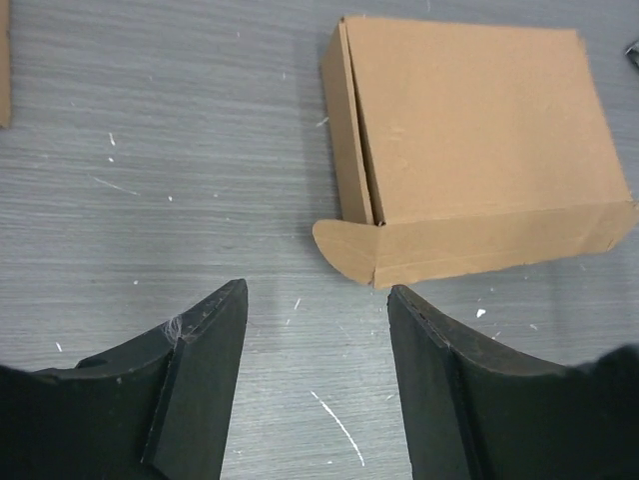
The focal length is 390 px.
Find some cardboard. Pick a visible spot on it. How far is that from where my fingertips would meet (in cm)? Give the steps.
Where the fingertips would meet: pixel (314, 286), depth ≈ 14.9 cm
Cardboard: pixel (477, 165), depth ≈ 32.7 cm
Forward = object depth - fingertip depth = 32.7 - 14.9 = 17.8 cm
Right of the fingertips ≈ 13.5 cm
Down from the fingertips ≈ -8.1 cm
Total distance = √(forward² + right² + down²) = √(17.8² + 13.5² + (-8.1)²) = 23.8 cm
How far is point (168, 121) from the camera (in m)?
0.33
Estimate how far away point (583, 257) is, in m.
0.43
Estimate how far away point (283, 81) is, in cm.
36.5
